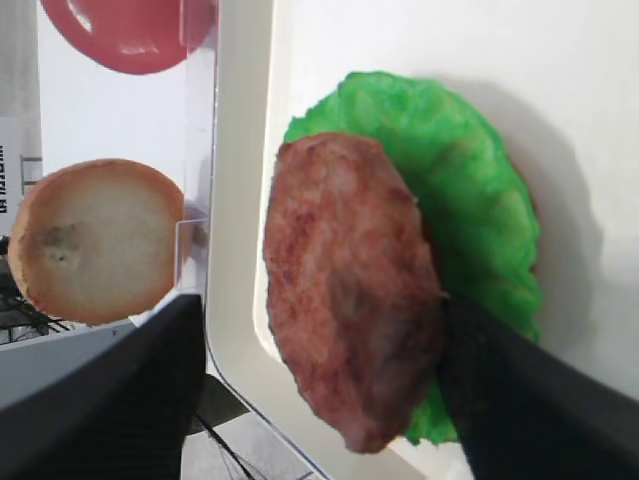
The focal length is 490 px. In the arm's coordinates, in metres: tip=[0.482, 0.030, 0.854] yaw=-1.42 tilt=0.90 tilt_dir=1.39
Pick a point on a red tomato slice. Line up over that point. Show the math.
Red tomato slice: at (130, 35)
Where the gripper would land: (336, 320)
Error right in the picture ~ -0.163 m
Error up in the picture ~ 0.103 m
Picture right, in the arm's axes = (cos(yaw), sin(yaw)) = (cos(-1.42), sin(-1.42)) = (0.150, -0.989)
Picture up, in the arm's axes = (-sin(yaw), cos(yaw)) = (0.989, 0.150)
Move = error right * picture right + error up * picture up = -0.163 * (0.150, -0.989) + 0.103 * (0.989, 0.150) = (0.077, 0.177) m
New position = tip + move = (0.482, 0.030) + (0.077, 0.177) = (0.559, 0.207) m
Distance to move = sqrt(0.077**2 + 0.177**2) = 0.193 m
Lined up already (within 0.02 m)? 0.193 >= 0.02, so no
